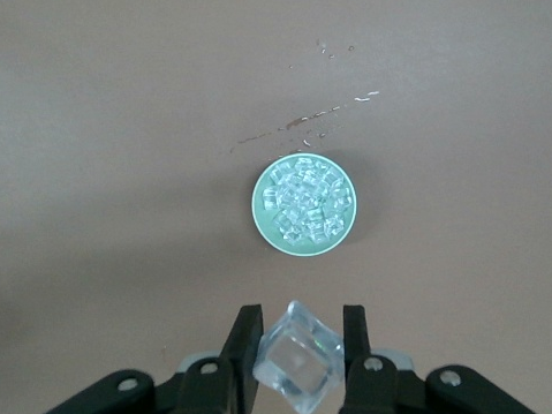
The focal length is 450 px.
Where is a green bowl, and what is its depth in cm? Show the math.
Position in the image: (303, 248)
Edge pixels: (257, 181), (351, 228)
Span in the image = sqrt((351 - 257)^2 + (228 - 181)^2) = 105 px
Real span: about 13.5 cm
Depth = focal length * real span / span in the image = 450 * 13.5 / 105 = 57.9 cm
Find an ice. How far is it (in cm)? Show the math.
Position in the image: (299, 363)
Edge pixels: (268, 332), (335, 387)
Span in the image = sqrt((335 - 268)^2 + (387 - 332)^2) = 87 px
Real span: about 2.9 cm
Depth = focal length * real span / span in the image = 450 * 2.9 / 87 = 15.0 cm
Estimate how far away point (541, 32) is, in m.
0.60
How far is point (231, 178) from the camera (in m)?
0.62
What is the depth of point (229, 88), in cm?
60.3
